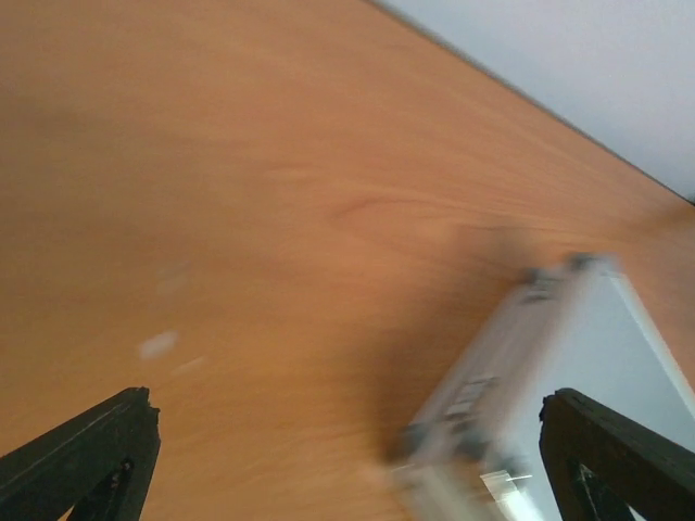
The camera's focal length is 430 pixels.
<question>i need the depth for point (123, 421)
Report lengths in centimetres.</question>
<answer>8.1 centimetres</answer>
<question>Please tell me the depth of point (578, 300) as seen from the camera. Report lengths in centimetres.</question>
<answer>26.1 centimetres</answer>
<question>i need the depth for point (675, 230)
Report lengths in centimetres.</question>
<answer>62.4 centimetres</answer>
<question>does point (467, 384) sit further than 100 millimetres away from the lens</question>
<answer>Yes</answer>
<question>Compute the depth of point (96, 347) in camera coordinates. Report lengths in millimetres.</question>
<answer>155 millimetres</answer>
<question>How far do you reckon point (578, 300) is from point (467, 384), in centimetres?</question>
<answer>9.4 centimetres</answer>
